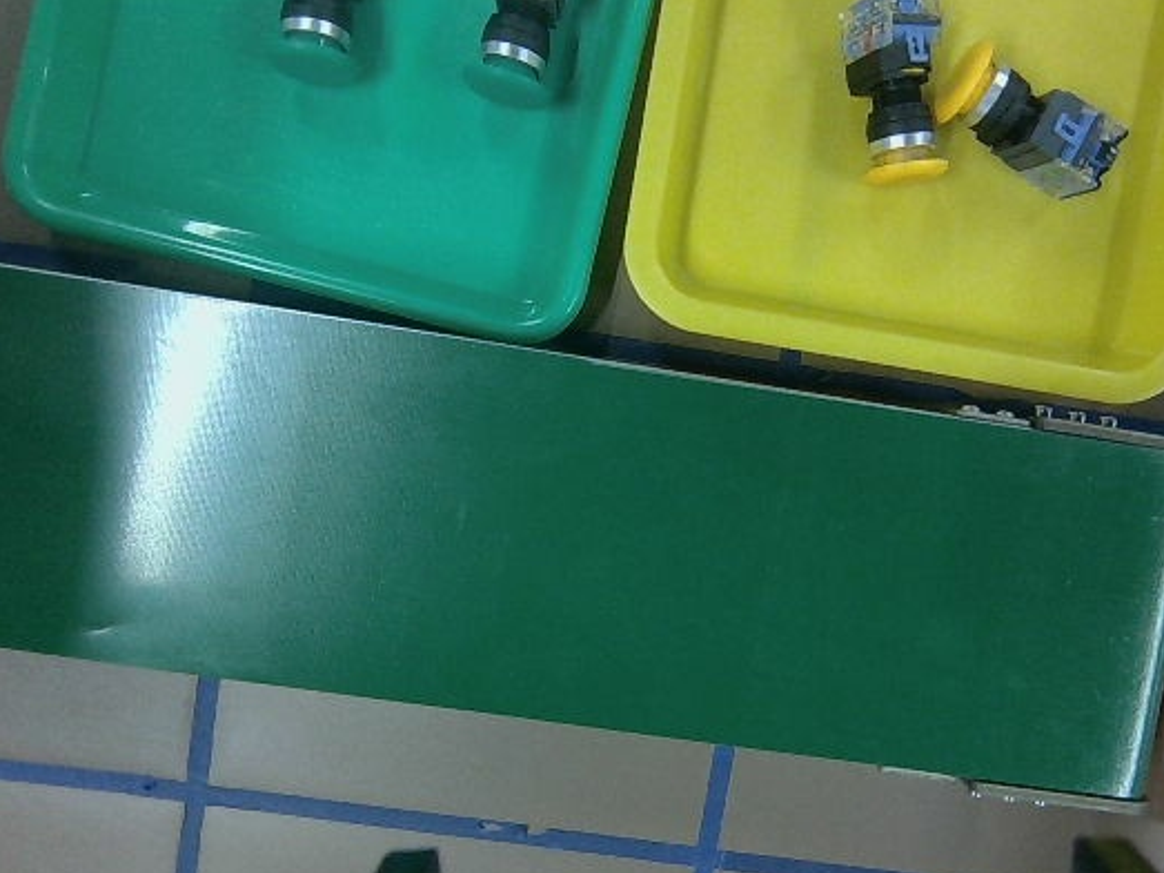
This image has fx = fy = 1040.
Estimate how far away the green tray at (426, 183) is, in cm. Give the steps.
Real size ~ 25.0 cm
Edges: (32, 29), (615, 158)
Size in pixels = sqrt((615 - 32)**2 + (158 - 29)**2) = 597 px
Depth = focal length * real size / size in pixels = 1040 * 25.0 / 597 = 43.6 cm
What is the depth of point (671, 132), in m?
0.45
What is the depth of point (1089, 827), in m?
0.52
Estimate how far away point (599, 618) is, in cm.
42.3
